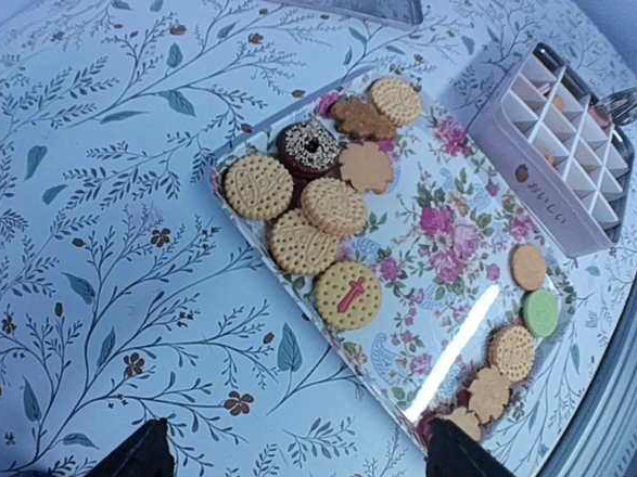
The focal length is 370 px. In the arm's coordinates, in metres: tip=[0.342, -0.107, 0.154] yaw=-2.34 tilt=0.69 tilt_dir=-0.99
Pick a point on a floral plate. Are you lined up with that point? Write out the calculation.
Floral plate: pixel (437, 239)
Going straight down, the gripper lands at: (260, 381)
Error right in the picture ≈ 0.139 m
Error up in the picture ≈ 0.105 m
Picture right, in the arm's axes = (cos(yaw), sin(yaw)) = (cos(-2.34), sin(-2.34)) = (-0.696, -0.718)
Picture up, in the arm's axes = (-sin(yaw), cos(yaw)) = (0.718, -0.696)
Move = error right * picture right + error up * picture up = 0.139 * (-0.696, -0.718) + 0.105 * (0.718, -0.696) = (-0.021, -0.173) m
New position = tip + move = (0.342, -0.107) + (-0.021, -0.173) = (0.321, -0.280) m
Length of the move = sqrt((-0.021)^2 + (-0.173)^2) = 0.174 m
Lined up (within 0.02 m)? 0.174 >= 0.02, so no
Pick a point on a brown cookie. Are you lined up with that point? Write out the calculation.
Brown cookie: pixel (358, 118)
Going straight down, the gripper lands at: (260, 381)
Error right in the picture ≈ 0.073 m
Error up in the picture ≈ 0.200 m
Picture right, in the arm's axes = (cos(yaw), sin(yaw)) = (cos(-2.34), sin(-2.34)) = (-0.696, -0.718)
Picture up, in the arm's axes = (-sin(yaw), cos(yaw)) = (0.718, -0.696)
Move = error right * picture right + error up * picture up = 0.073 * (-0.696, -0.718) + 0.200 * (0.718, -0.696) = (0.093, -0.192) m
New position = tip + move = (0.342, -0.107) + (0.093, -0.192) = (0.435, -0.299) m
Length of the move = sqrt(0.093^2 + (-0.192)^2) = 0.213 m
Lined up (within 0.02 m)? 0.213 >= 0.02, so no
